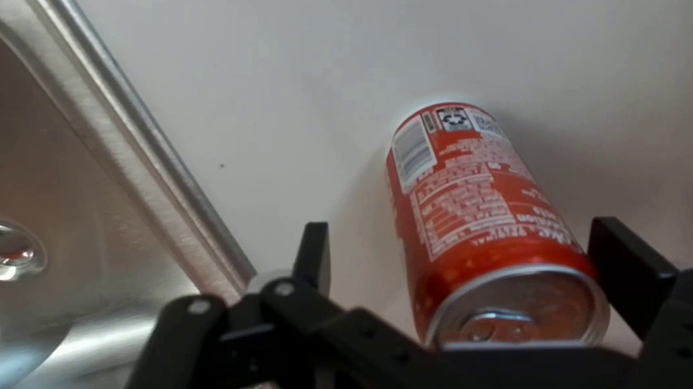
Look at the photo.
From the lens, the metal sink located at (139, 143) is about 22 cm away.
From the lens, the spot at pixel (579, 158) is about 23 cm away.
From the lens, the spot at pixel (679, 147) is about 23 cm away.
